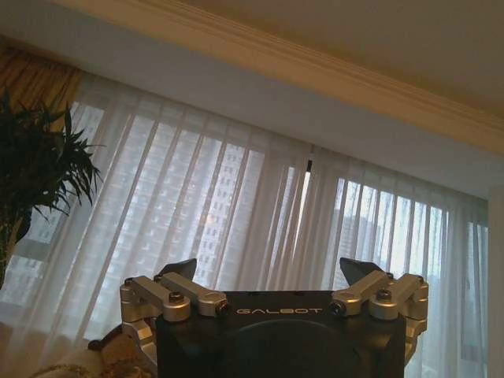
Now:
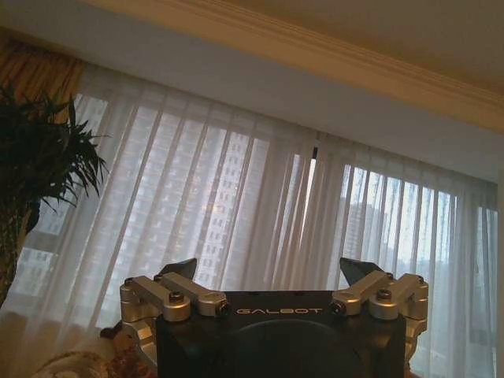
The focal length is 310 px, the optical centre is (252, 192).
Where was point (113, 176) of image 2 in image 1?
[108, 183]
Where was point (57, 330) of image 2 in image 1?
[44, 342]
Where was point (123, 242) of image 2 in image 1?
[115, 250]
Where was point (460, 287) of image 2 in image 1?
[451, 302]
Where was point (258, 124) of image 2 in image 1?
[254, 136]
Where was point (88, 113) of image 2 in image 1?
[84, 121]
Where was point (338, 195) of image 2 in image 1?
[331, 208]
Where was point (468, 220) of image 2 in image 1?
[460, 235]
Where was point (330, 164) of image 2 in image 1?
[324, 177]
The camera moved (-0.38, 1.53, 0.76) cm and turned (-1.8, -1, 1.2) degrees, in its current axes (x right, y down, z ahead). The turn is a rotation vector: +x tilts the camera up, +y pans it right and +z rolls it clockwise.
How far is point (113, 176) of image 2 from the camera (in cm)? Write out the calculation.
In image 1: (108, 183)
Lens distortion: small
Without the rotation = (108, 183) rotated by (1.8, 1, -1.2) degrees = (114, 176)
Shift in x = 114 - 113 = 1 px, too small to triangulate
Depth ≈ 228.1 cm
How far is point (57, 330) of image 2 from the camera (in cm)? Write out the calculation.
In image 1: (44, 342)
Lens distortion: small
Without the rotation = (44, 342) rotated by (1.8, 1, -1.2) degrees = (58, 333)
Shift in y = 333 - 330 = 3 px, too small to triangulate
Depth ≈ 201.9 cm
